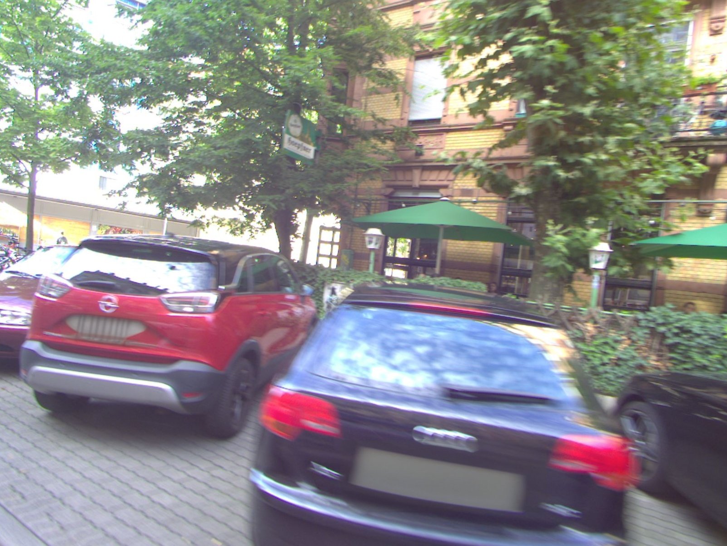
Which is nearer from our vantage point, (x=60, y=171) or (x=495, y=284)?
(x=495, y=284)

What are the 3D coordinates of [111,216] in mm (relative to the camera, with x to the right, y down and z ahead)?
(-17082, -3671, 30511)

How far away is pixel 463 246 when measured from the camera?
11774 millimetres

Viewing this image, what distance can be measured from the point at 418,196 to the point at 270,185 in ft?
16.9

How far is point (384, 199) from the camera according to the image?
13.1 m

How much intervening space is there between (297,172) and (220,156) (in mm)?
2244

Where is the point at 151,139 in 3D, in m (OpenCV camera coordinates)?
(-3.50, -2.12, 7.46)

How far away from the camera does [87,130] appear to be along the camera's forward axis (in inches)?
389

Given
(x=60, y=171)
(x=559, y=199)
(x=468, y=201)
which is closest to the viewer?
(x=559, y=199)

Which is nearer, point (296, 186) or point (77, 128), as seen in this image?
point (296, 186)

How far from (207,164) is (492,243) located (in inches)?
277

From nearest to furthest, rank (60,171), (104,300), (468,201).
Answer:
(104,300)
(468,201)
(60,171)

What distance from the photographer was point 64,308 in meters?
3.26

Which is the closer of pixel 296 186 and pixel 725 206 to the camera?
pixel 296 186

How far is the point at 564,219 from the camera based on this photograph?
783 cm

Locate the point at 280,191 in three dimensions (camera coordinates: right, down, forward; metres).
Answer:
(-1.58, -1.48, 8.59)

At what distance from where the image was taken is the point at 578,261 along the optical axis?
25.6ft

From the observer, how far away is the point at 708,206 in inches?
358

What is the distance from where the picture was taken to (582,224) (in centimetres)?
752

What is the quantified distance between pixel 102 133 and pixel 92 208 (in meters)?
21.2

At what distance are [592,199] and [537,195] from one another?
1.03 metres

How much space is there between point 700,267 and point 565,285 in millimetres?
3512

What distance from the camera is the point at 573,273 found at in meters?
7.62
